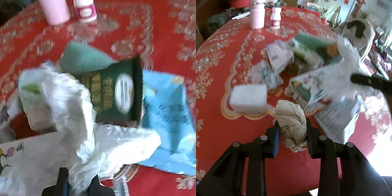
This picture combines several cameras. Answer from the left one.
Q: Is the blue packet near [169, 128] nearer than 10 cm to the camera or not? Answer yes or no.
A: no
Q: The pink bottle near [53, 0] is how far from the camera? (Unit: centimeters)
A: 38.7 cm
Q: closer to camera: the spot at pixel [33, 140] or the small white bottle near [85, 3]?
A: the spot at pixel [33, 140]
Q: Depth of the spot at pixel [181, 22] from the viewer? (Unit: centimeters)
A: 36.9 cm
